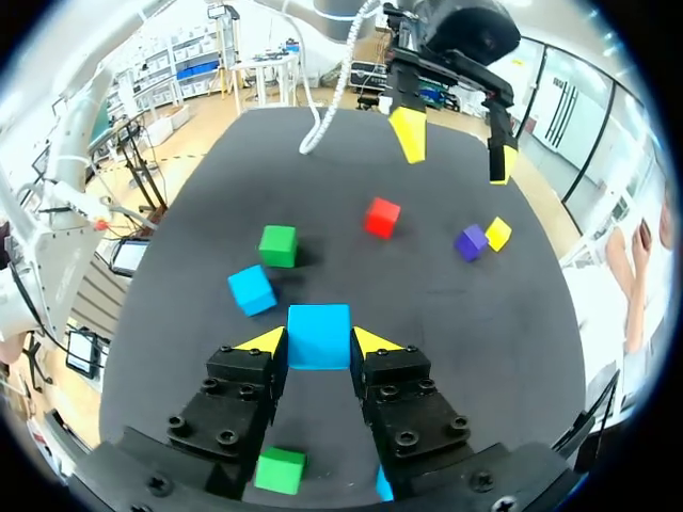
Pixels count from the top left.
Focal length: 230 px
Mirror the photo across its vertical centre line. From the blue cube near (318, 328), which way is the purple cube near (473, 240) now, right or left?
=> left
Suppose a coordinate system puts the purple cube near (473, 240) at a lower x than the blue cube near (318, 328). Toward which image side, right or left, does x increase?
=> left
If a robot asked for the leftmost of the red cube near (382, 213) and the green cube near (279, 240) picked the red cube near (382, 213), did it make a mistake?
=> yes
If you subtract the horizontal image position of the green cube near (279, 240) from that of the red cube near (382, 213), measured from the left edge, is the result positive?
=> yes
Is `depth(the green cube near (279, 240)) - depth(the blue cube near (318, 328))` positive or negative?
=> positive
